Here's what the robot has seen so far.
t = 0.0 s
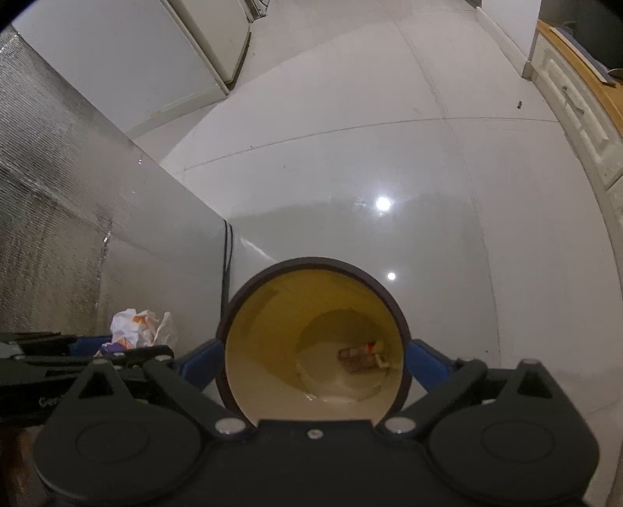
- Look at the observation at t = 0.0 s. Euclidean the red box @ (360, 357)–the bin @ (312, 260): 26.5 cm
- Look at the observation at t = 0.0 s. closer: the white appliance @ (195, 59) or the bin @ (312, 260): the bin
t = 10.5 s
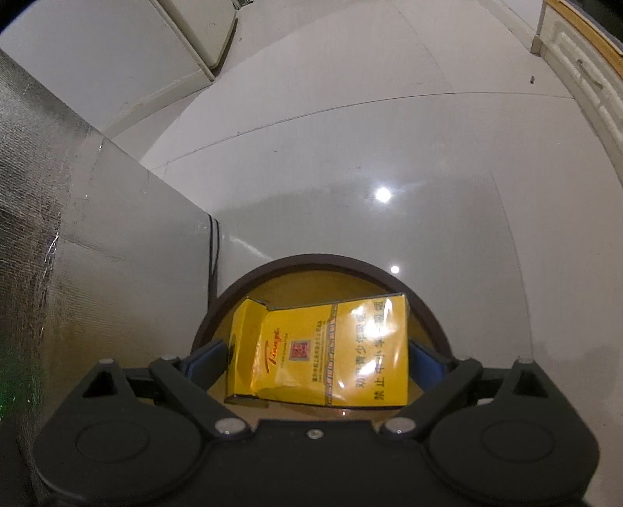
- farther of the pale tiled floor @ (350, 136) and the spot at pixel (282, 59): the spot at pixel (282, 59)
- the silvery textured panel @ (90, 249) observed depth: 27.4 cm
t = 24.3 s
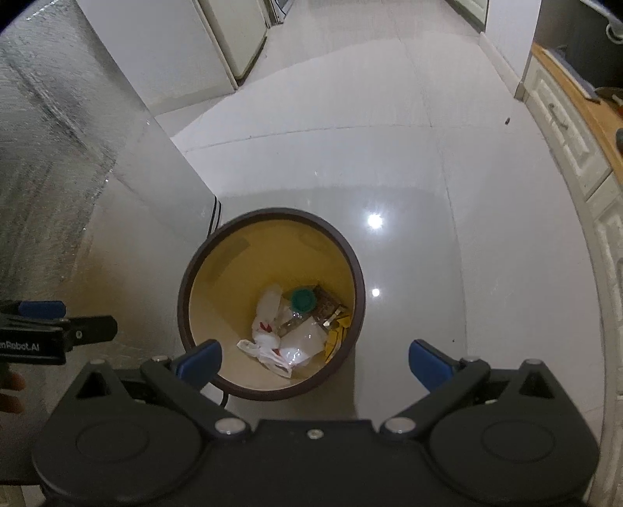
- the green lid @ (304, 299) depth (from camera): 57.9 cm
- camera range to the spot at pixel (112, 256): 37.3 cm
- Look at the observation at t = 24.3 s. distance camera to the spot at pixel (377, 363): 53.8 cm
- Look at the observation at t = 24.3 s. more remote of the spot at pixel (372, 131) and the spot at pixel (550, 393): the spot at pixel (372, 131)
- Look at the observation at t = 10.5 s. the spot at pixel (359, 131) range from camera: 57.9 cm
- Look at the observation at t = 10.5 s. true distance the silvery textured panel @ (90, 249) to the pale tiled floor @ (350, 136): 53.5 cm
